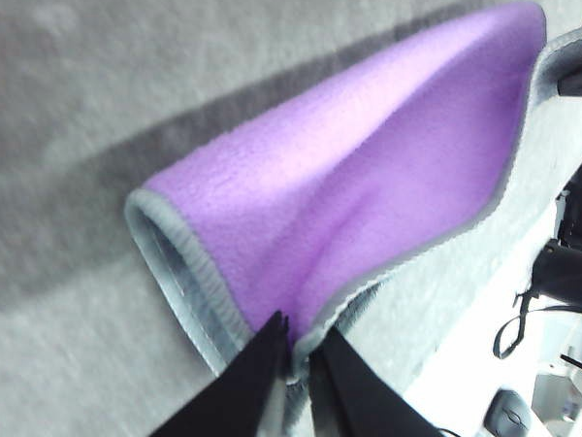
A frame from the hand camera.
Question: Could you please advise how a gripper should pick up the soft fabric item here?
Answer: Pinch a raised edge or fold gently and lift slowly so that it doesn't slip.

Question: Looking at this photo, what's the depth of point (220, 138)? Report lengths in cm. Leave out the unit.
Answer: 14.1

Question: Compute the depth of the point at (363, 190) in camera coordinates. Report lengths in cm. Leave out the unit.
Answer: 17.0

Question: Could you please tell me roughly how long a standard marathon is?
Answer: About 42 kilometres

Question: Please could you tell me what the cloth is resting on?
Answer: The cloth is on a grey surface.

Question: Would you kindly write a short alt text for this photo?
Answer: A folded purple cloth with pale stitched edging lies on a grey surface, with dark gripper parts at the edge of the view.

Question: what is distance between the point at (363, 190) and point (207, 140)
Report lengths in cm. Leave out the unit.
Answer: 6.2

